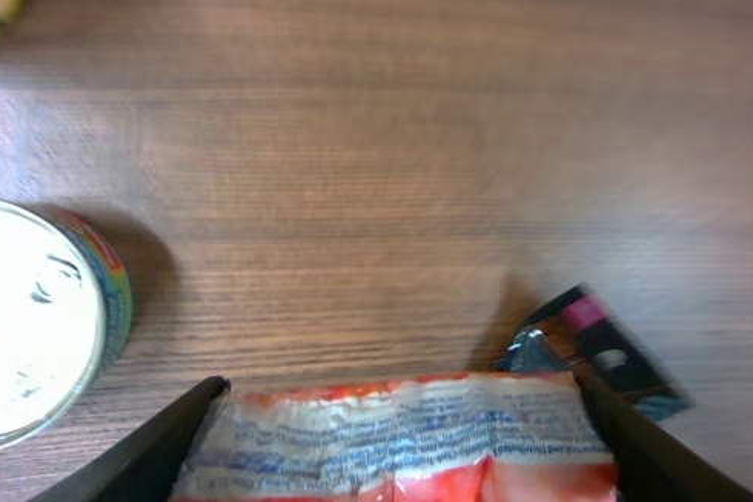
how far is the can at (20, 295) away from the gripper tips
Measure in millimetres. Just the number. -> 122
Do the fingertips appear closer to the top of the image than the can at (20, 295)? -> no
